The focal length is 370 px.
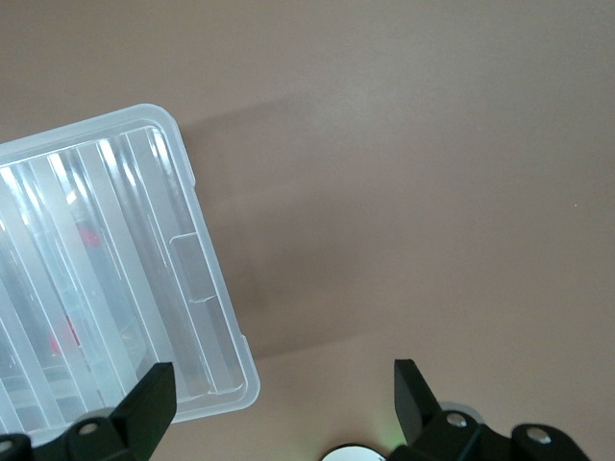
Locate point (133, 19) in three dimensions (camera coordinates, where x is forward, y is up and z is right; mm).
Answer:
(551, 318, -265)

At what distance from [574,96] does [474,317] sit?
382mm

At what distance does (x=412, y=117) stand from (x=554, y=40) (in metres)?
0.23

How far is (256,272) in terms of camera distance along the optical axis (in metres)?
0.64

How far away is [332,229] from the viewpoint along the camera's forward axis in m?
0.61

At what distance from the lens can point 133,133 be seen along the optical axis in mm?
447

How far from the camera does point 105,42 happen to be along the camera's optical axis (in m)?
0.56

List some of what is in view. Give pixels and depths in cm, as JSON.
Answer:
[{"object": "table", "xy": [431, 173], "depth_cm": 59.0}, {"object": "lid", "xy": [106, 278], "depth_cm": 49.8}]

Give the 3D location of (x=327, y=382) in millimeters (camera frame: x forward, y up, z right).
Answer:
(680, -276, 32)

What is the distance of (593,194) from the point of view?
59.1cm

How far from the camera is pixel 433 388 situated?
0.68 metres

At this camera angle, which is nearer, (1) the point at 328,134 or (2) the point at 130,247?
(2) the point at 130,247

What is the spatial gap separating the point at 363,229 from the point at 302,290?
0.489 feet

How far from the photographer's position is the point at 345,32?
547 millimetres

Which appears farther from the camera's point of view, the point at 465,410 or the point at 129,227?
the point at 465,410

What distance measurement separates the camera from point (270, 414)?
0.70m

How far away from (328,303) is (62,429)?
440 mm

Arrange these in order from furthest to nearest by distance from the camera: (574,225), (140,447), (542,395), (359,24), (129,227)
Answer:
(542,395) → (574,225) → (359,24) → (129,227) → (140,447)
